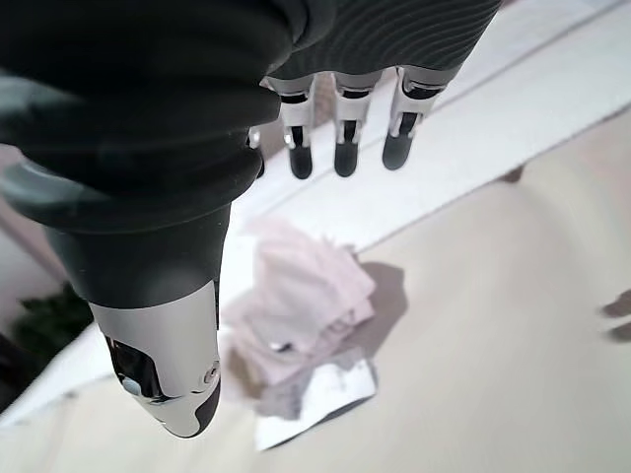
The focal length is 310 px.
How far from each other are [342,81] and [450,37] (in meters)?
0.05

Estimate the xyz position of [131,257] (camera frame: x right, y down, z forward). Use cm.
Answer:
(-3.1, 0.1, 5.7)

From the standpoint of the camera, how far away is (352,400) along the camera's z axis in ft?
0.82

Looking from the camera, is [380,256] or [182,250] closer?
[182,250]

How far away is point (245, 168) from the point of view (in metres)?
0.06

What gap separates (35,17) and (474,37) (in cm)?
10.3

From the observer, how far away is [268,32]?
0.173 ft

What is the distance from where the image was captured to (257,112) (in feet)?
0.20

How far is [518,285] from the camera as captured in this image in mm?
245

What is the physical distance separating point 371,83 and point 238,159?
0.318 feet

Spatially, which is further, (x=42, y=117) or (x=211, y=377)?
(x=211, y=377)

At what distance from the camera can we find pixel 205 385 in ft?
0.27

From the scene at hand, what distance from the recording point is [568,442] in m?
0.17

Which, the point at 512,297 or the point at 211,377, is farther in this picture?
the point at 512,297

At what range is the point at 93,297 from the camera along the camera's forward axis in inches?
2.45

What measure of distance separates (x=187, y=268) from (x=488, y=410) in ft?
0.72

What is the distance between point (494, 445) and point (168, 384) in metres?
0.20

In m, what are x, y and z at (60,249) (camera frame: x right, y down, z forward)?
(-0.044, 0.000, 0.057)

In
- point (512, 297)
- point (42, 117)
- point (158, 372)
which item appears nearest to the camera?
point (42, 117)

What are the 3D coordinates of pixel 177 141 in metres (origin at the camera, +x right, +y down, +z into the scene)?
(-0.019, -0.017, 0.049)

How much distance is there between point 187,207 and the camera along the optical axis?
5.5cm

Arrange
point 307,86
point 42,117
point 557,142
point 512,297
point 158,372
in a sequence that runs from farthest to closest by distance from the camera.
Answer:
point 557,142 > point 512,297 > point 307,86 > point 158,372 > point 42,117
